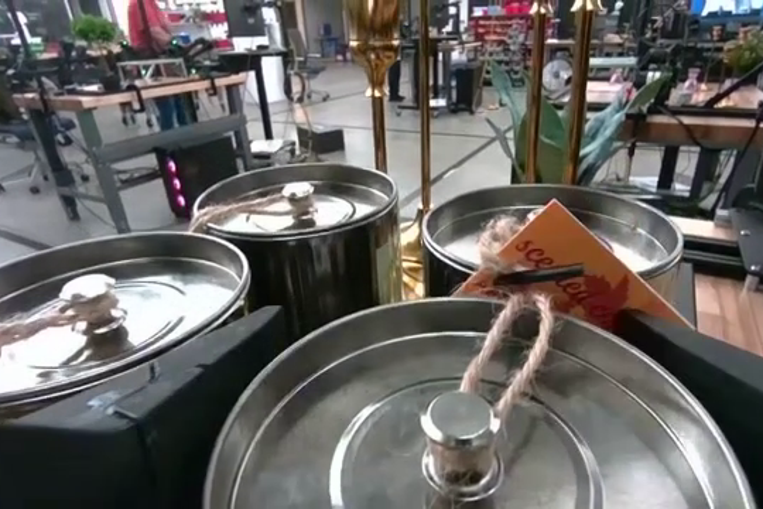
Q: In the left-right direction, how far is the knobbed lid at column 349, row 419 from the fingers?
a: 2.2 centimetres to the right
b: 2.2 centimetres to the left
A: b
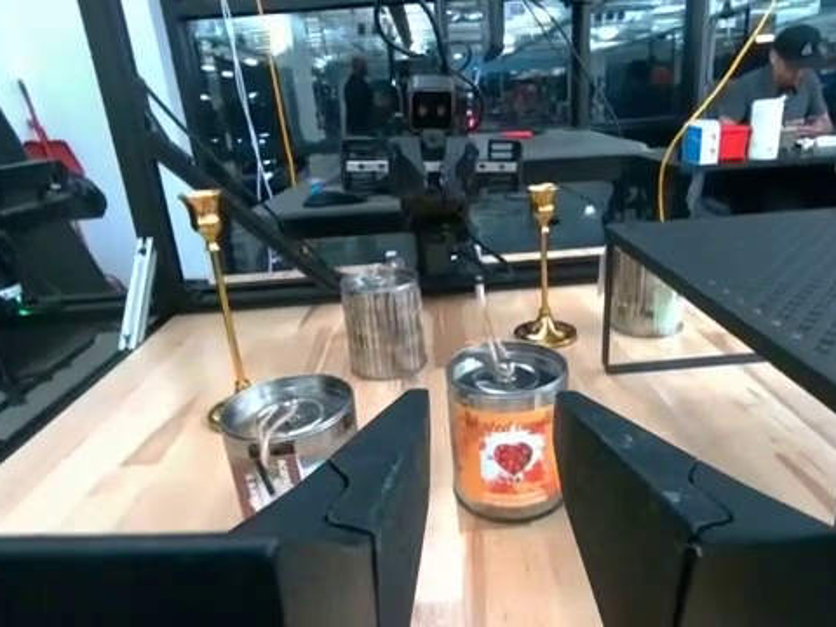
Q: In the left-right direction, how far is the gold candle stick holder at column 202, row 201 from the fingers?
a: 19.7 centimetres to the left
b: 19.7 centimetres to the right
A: a
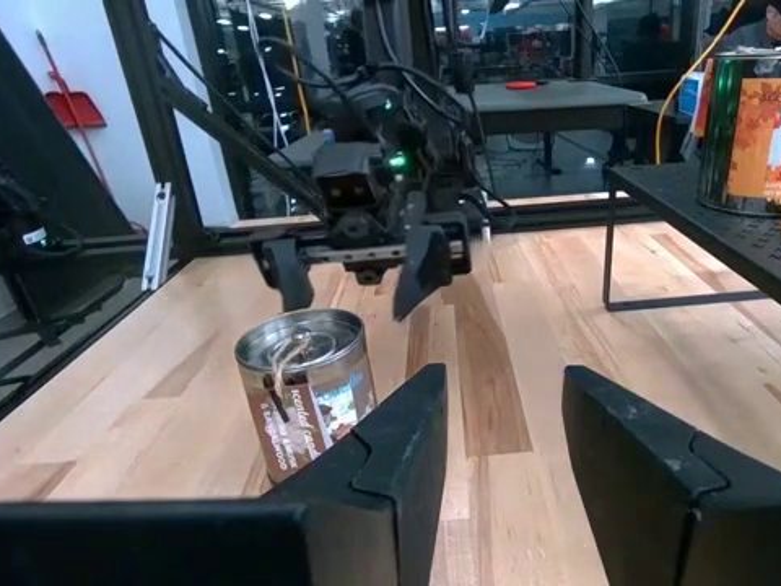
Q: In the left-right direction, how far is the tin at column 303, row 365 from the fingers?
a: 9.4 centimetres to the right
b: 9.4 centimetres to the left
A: b
